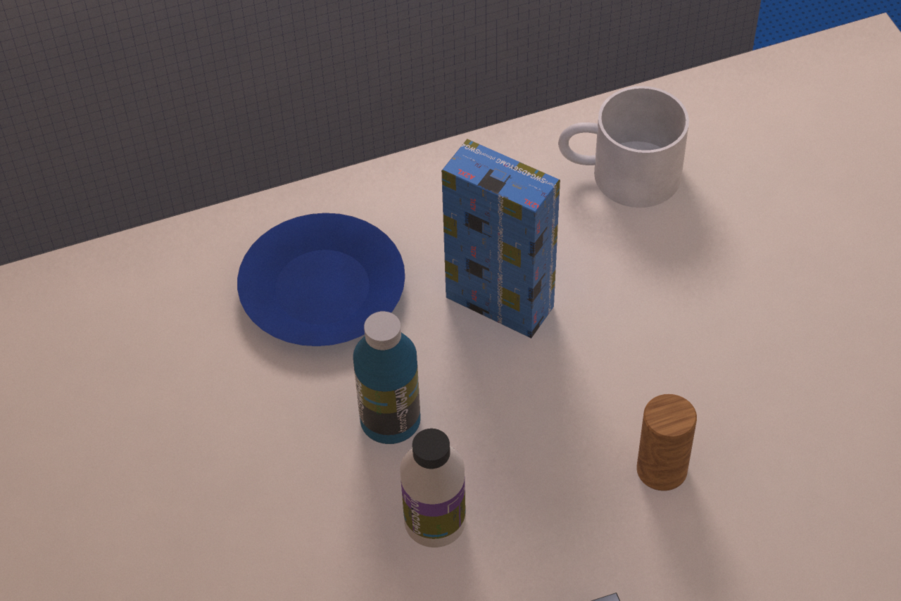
nearer to lens (the cylinder @ (666, 442) / the mug @ (637, 129))	cylinder
the bottle @ (433, 490) compared to the spot at (657, 67), nearer	bottle @ (433, 490)
the box @ (500, 236) camera depth (feet)	4.8
the spot at (334, 247) observed depth (feet)	5.3
the spot at (878, 95) observed depth (feet)	5.7
camera range gap the spot at (542, 126) over the spot at (815, 550) (feet)	1.0
